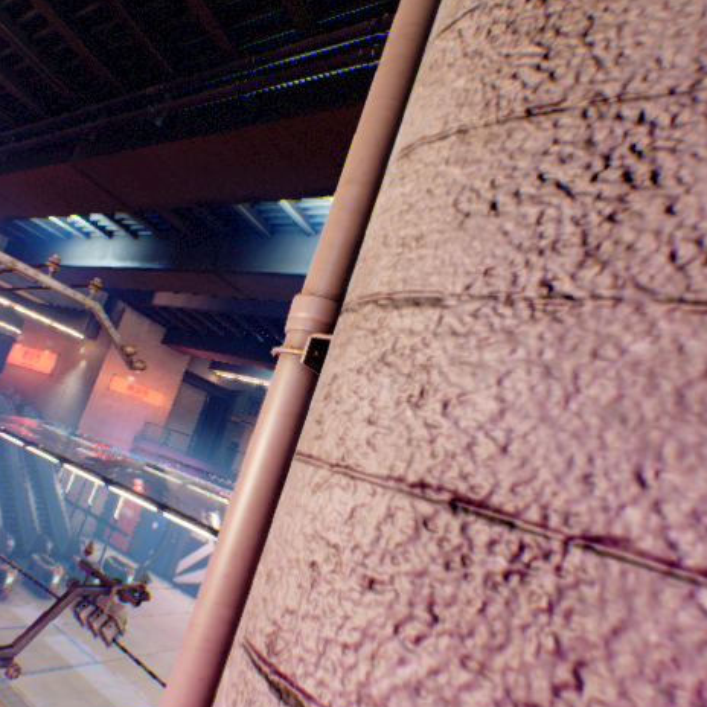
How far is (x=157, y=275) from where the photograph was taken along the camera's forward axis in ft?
60.9

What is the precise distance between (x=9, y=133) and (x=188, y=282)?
700 cm

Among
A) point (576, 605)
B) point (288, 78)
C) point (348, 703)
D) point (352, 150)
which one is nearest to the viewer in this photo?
point (576, 605)

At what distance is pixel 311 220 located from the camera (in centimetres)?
1451

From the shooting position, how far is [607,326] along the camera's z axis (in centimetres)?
85

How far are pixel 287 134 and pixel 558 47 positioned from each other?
8.43 meters

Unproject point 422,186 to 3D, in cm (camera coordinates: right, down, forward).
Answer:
(15, -38, 117)

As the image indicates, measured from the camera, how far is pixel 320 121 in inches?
324

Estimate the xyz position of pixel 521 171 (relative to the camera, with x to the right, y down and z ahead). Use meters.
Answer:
(0.33, -0.36, 1.04)

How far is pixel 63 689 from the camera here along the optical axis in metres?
13.3

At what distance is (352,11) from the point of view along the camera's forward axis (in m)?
8.02

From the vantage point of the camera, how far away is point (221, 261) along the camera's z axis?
16321mm

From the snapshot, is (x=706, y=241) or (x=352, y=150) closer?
(x=706, y=241)

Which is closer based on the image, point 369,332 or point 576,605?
point 576,605

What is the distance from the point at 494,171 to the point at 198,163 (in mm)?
10617

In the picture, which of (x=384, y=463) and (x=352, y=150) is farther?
(x=352, y=150)

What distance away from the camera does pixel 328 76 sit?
27.2 feet

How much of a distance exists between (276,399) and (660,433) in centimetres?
108

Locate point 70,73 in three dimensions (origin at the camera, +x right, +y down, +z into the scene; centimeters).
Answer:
(-674, -661, 1141)

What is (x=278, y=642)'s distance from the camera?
3.00ft

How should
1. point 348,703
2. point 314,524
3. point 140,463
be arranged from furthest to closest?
point 140,463 > point 314,524 > point 348,703

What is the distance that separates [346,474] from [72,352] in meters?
36.7

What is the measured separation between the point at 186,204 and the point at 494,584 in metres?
13.1
